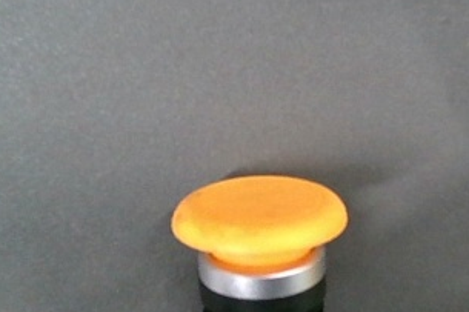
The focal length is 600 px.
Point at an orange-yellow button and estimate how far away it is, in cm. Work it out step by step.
Location: (257, 223)
Opposite edges: (172, 224), (345, 224)
Apparent size = 345 - 172 = 173 px
Physical size ≈ 3.8 cm
Distance = focal length · physical size / apparent size = 600 · 3.8 / 173 = 13.2 cm
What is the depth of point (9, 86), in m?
0.141
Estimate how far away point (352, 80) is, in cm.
14.5
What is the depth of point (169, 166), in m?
0.149
